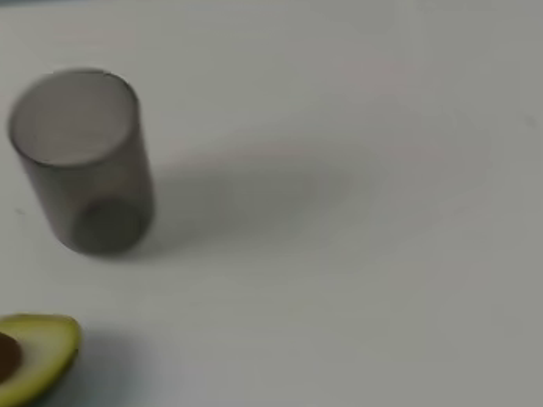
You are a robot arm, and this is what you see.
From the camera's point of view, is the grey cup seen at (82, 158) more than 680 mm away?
No
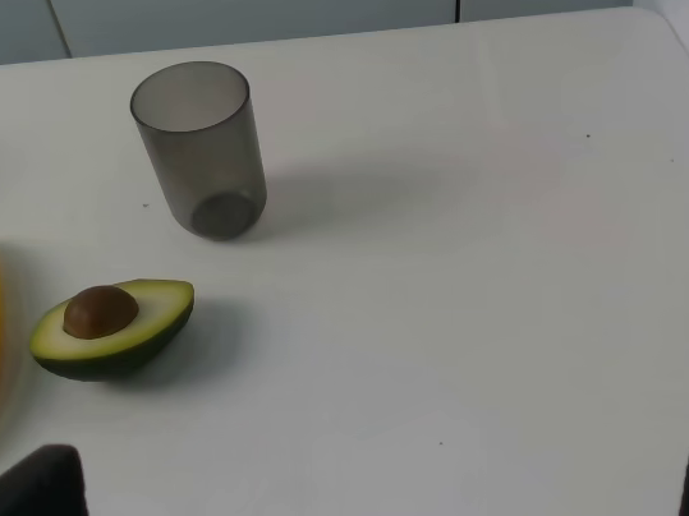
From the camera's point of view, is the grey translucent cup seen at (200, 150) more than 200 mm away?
Yes
